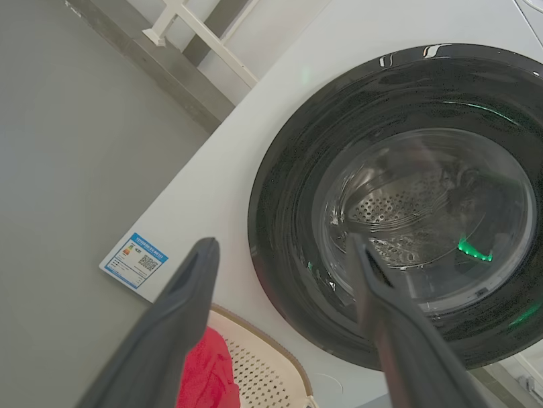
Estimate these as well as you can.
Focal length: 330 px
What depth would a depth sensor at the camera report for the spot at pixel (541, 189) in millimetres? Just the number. 381
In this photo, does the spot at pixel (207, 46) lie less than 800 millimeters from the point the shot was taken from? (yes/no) No.
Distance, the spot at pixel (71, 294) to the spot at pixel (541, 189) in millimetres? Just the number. 651
